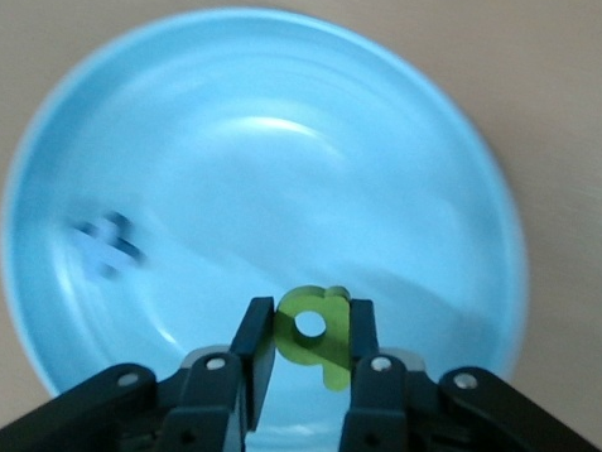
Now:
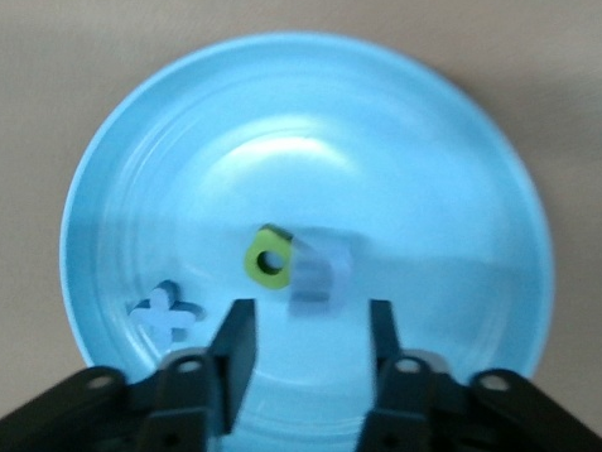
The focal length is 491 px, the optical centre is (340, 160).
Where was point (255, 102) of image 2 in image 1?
[288, 83]
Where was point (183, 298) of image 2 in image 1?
[129, 239]
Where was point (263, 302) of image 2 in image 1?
[206, 276]
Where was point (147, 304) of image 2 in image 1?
[88, 230]
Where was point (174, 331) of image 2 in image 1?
[105, 267]
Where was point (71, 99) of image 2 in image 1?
out of view
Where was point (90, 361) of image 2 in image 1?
[8, 263]
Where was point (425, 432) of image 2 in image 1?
on the gripper
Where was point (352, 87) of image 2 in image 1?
[390, 113]
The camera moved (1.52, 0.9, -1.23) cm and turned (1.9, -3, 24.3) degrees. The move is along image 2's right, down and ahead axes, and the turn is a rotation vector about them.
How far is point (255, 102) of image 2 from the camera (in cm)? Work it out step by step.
Match in image 1: (288, 83)
Lens distortion: small
With the camera's turn undone = (288, 83) rotated by (-1.9, 3, -24.3) degrees = (290, 122)
Shift in x = 290 - 255 = 35 px
Pixels from centre = 290 - 340 = -50 px
Depth = (focal length * move right - pixels from centre * move ahead) / shift = (491 * 1.52 - (-50) * (-1.23)) / 35 = (746.32 - 61.5) / 35 = 684.82 / 35 = 19.6 cm
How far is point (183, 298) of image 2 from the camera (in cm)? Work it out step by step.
Match in image 1: (129, 239)
Lens distortion: small
With the camera's turn undone = (129, 239) rotated by (-1.9, 3, -24.3) degrees = (210, 328)
Shift in y = 328 - 298 = 30 px
Pixels from centre = 328 - 160 = 168 px
Depth = (focal length * move down - pixels from centre * move ahead) / shift = (491 * 0.9 - 168 * (-1.23)) / 30 = (441.9 - (-206.64)) / 30 = 648.54 / 30 = 21.6 cm
